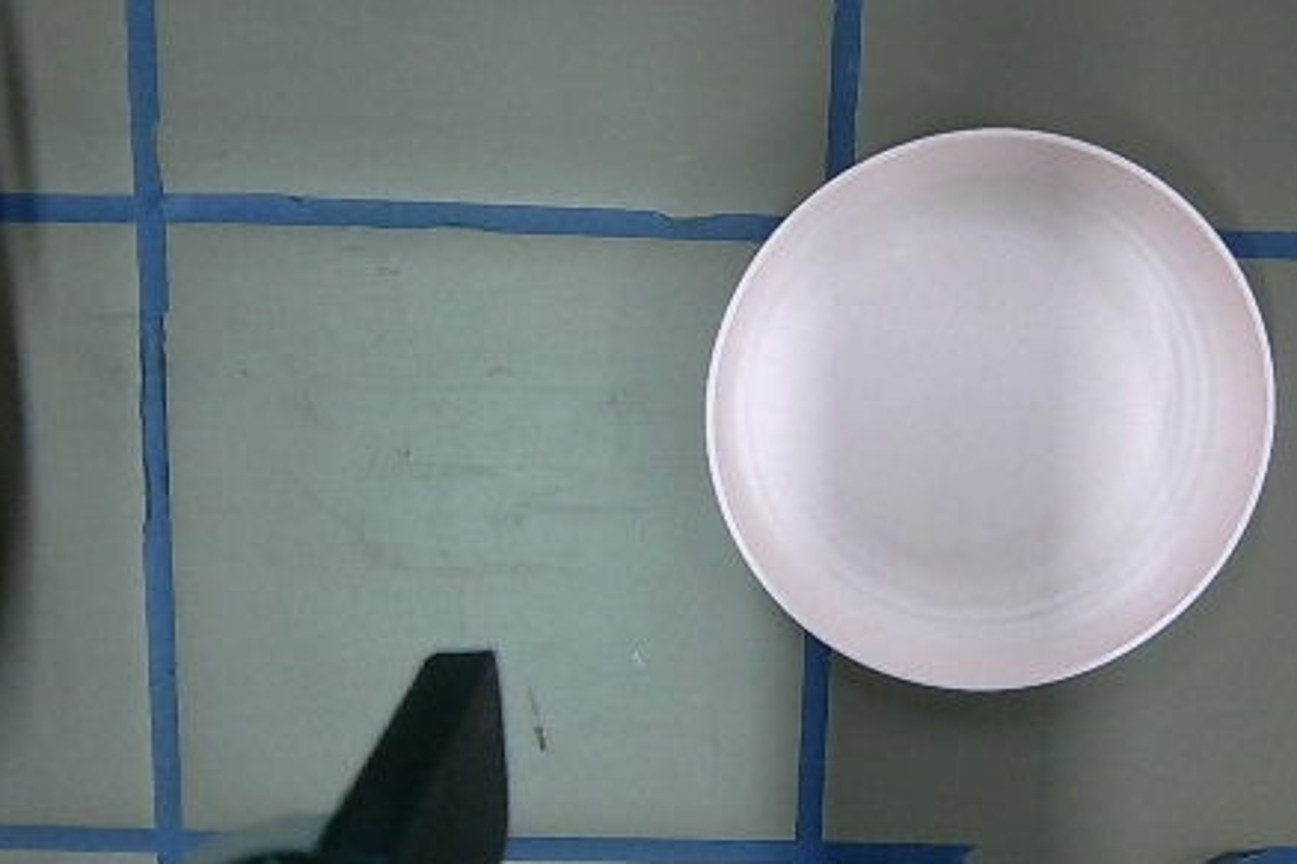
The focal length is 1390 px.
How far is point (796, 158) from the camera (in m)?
0.488
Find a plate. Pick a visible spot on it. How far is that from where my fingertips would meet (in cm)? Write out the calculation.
Where the fingertips would meet: at (916, 685), depth ≈ 15.9 cm
Plate: at (992, 369), depth ≈ 50.0 cm
Ahead = object depth - fingertip depth = 50.0 - 15.9 = 34.1 cm
Right of the fingertips ≈ 5.2 cm
Down from the fingertips ≈ -3.1 cm
Total distance = √(ahead² + right² + down²) = √(34.1² + 5.2² + (-3.1)²) = 34.6 cm
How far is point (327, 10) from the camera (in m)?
0.473
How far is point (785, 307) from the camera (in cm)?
48.4
